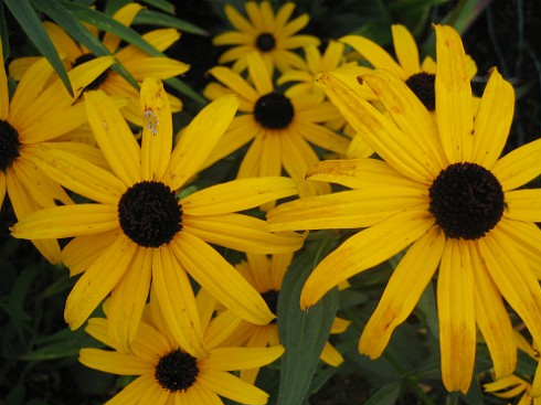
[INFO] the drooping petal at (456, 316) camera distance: 23 cm.
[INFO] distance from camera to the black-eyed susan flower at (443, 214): 23 cm.
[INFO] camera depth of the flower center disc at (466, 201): 23 cm.
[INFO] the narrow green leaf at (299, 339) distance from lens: 26 cm.
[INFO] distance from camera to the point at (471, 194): 23 cm.
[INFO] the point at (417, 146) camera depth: 24 cm.
